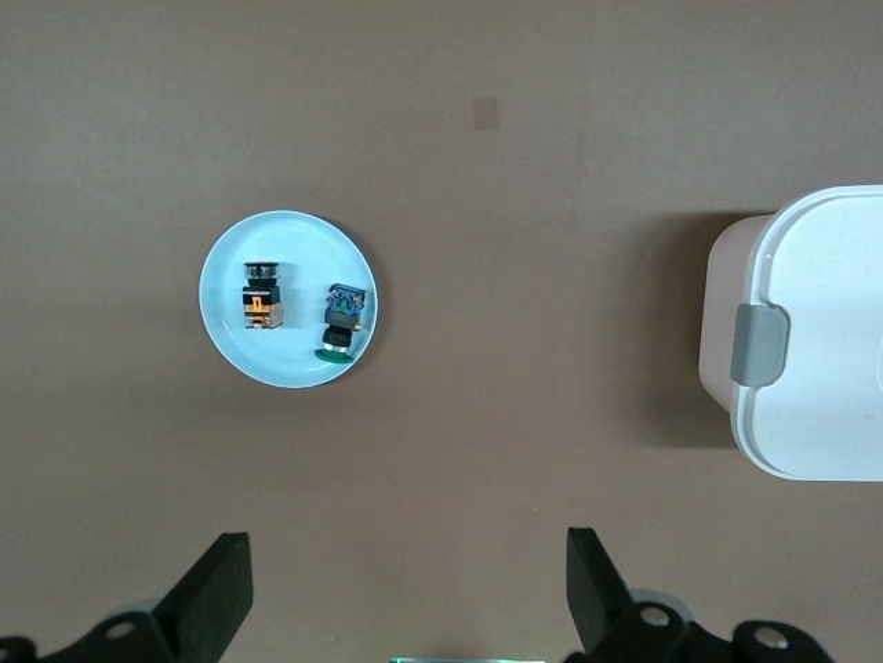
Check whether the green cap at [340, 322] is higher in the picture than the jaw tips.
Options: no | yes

yes

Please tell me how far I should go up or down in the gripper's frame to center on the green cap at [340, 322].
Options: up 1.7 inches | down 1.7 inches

up 1.7 inches

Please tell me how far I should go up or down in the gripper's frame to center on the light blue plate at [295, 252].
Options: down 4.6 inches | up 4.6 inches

up 4.6 inches

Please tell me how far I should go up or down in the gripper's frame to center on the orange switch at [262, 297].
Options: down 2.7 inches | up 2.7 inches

up 2.7 inches

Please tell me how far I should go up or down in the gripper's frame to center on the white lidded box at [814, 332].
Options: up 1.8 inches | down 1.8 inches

up 1.8 inches

